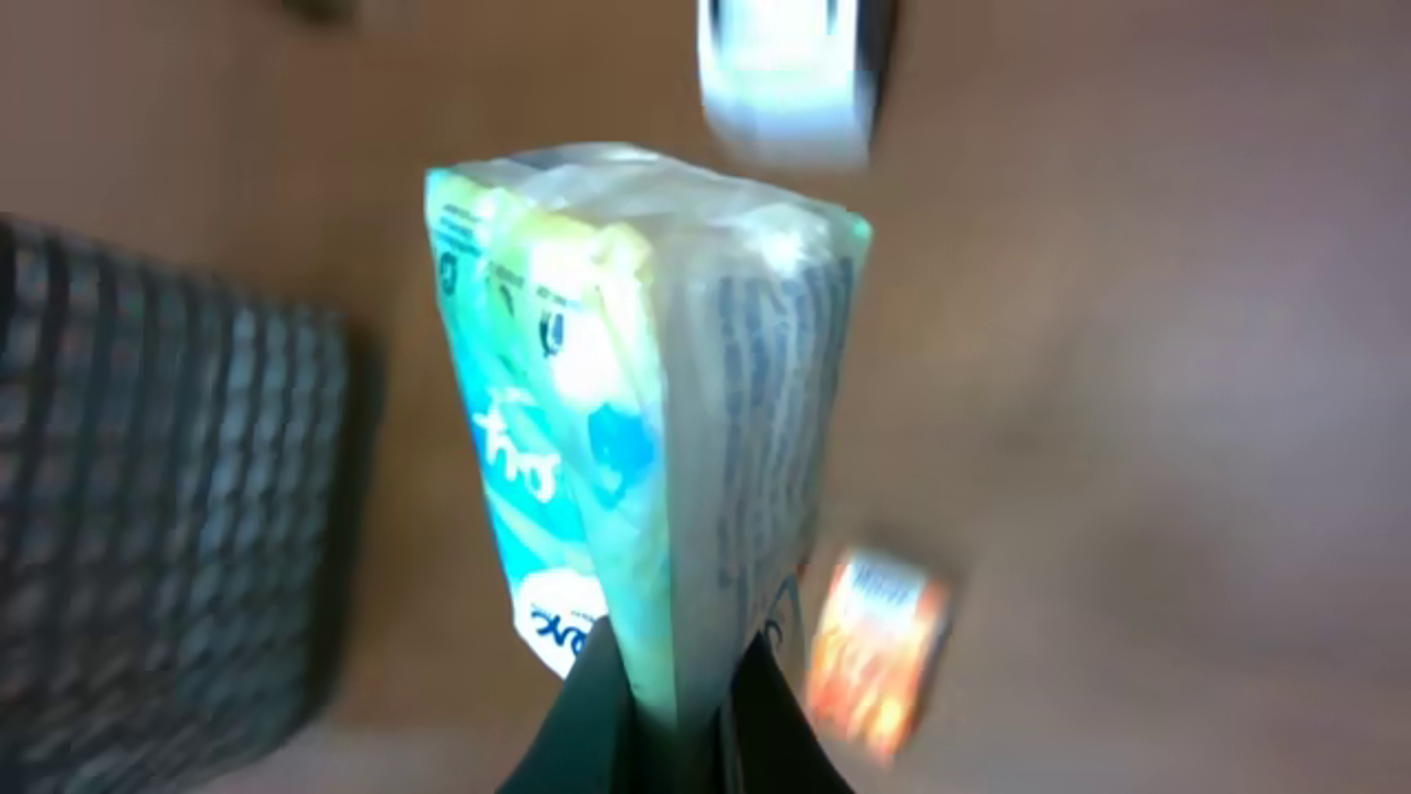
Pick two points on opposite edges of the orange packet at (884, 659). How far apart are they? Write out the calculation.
Actual span ≈ 5.2 cm
Endpoints: (817, 636), (927, 674)
Apparent span = √((927 - 817)² + (674 - 636)²) = 116 px
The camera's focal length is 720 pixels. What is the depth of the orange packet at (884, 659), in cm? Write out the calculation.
Distance = focal length · actual span / apparent span = 720 · 5.2 / 116 = 32.3 cm
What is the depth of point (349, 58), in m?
0.684
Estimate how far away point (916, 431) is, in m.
0.359
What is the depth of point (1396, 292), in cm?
27.0
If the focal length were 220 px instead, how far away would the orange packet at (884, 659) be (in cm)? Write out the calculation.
Distance = focal length · actual span / apparent span = 220 · 5.2 / 116 = 9.9 cm
